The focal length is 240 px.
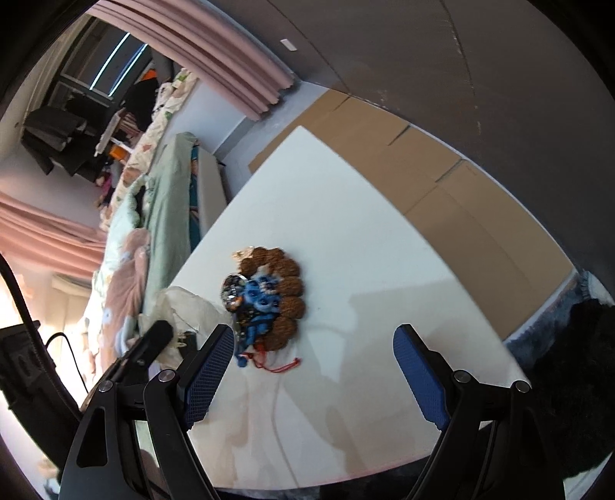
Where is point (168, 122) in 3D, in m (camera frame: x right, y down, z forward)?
(-0.978, -0.977, 1.199)

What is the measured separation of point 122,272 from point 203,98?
4.270 ft

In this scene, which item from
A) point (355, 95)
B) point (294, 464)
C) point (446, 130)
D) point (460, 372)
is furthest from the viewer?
point (355, 95)

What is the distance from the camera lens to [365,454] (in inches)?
4.88

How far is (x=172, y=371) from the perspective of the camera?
7.3 centimetres

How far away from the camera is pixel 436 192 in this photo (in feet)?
1.93

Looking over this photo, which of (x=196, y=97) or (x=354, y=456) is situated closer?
(x=354, y=456)

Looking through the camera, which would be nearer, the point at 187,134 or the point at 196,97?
the point at 196,97

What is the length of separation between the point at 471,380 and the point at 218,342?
0.10 meters

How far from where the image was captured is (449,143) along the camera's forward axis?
1.895ft

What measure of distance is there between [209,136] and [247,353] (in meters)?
1.72

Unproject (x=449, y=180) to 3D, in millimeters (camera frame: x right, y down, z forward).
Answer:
(397, -244, 570)

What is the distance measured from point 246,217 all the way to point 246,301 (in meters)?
0.14

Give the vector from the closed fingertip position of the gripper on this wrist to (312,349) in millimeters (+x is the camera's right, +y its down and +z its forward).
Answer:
(0, 30, 51)

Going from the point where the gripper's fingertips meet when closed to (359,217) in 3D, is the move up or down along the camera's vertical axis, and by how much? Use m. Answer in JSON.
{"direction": "up", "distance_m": 0.075}

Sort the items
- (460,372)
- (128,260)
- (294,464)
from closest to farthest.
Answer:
(460,372)
(294,464)
(128,260)

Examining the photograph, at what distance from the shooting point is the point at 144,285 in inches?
21.55

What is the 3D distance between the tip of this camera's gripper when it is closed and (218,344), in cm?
5.4

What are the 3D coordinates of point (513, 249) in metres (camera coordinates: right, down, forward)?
(0.493, -0.038, 0.421)

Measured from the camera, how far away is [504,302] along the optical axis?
1.344 ft

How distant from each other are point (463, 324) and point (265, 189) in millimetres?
260

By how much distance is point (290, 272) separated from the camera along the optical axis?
0.20 m

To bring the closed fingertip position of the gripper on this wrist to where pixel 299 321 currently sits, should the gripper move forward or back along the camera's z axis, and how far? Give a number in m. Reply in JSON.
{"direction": "forward", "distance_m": 0.067}

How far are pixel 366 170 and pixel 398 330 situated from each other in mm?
763

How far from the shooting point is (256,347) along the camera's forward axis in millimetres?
197

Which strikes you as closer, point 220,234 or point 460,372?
point 460,372

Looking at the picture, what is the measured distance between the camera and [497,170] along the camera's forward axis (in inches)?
17.47
